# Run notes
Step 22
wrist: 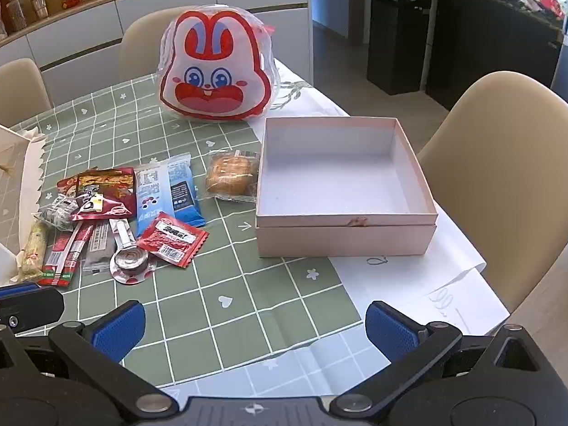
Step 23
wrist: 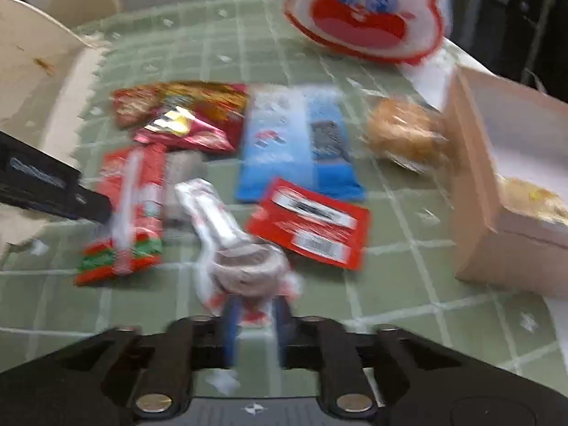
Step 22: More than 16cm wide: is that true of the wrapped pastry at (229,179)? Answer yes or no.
no

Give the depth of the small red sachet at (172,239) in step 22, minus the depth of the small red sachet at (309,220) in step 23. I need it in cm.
19.4cm

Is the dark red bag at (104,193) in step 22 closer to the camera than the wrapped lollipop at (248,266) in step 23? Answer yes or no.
no

